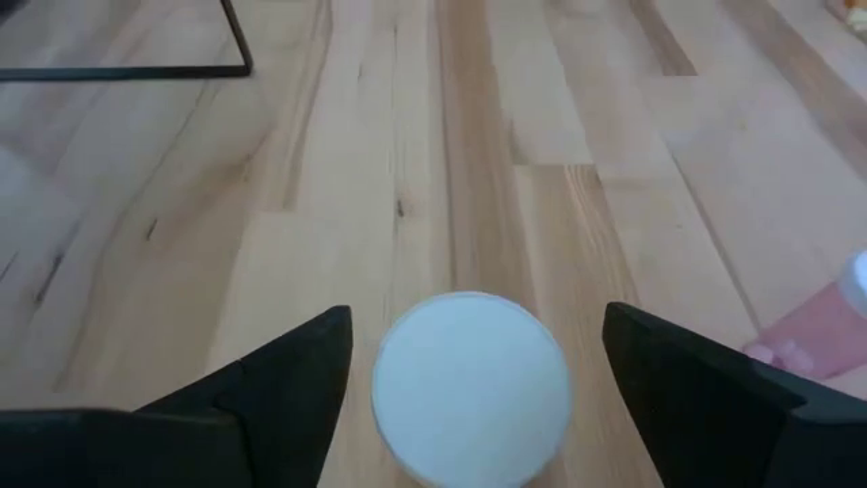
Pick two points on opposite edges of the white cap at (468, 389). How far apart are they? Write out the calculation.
True size: about 4.3 cm
Endpoints: (371, 389), (571, 389)
Apparent size = 571 - 371 = 200 px
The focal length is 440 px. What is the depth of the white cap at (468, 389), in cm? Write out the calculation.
Distance = focal length * true size / apparent size = 440 * 4.3 / 200 = 9.5 cm
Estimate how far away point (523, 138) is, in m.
0.244
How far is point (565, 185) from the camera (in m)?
0.223
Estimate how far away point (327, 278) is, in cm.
19.0
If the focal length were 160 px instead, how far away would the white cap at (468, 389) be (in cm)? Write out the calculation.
Distance = focal length * true size / apparent size = 160 * 4.3 / 200 = 3.4 cm
